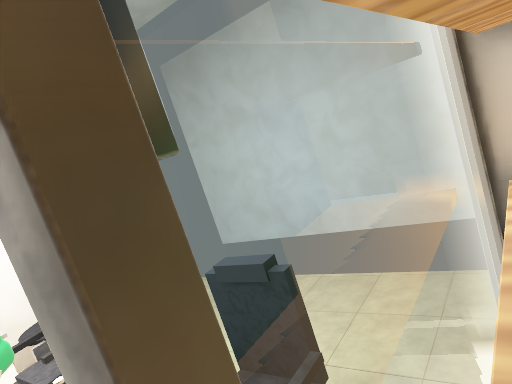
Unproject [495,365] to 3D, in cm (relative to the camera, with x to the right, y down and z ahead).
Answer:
(14.7, 10.7, 22.9)

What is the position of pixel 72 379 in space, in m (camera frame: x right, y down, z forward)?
(-0.043, 0.044, 0.087)

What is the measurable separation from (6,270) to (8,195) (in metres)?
4.372

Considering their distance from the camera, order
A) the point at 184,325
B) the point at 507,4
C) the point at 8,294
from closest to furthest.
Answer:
1. the point at 184,325
2. the point at 507,4
3. the point at 8,294

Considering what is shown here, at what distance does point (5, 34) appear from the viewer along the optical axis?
0.068m

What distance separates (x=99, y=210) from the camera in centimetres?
7.6

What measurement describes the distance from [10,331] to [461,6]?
444.1cm

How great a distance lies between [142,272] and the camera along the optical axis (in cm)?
8.2

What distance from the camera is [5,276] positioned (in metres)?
3.634

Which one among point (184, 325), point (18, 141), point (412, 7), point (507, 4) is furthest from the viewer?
point (507, 4)

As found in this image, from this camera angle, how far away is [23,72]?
0.069 m

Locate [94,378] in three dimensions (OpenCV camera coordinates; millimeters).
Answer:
(-34, 40, 79)

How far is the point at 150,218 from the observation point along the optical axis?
0.281 feet

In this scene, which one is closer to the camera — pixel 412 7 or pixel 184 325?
pixel 184 325

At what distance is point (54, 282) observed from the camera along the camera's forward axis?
7.5 cm

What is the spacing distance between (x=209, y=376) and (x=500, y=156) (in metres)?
0.608

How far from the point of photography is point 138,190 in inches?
3.32

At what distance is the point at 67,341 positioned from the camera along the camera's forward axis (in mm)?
81

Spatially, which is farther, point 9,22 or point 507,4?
point 507,4

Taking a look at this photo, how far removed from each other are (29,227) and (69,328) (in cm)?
2.3

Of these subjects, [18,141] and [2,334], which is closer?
[18,141]

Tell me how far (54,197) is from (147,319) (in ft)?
0.105

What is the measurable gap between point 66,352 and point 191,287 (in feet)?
0.100
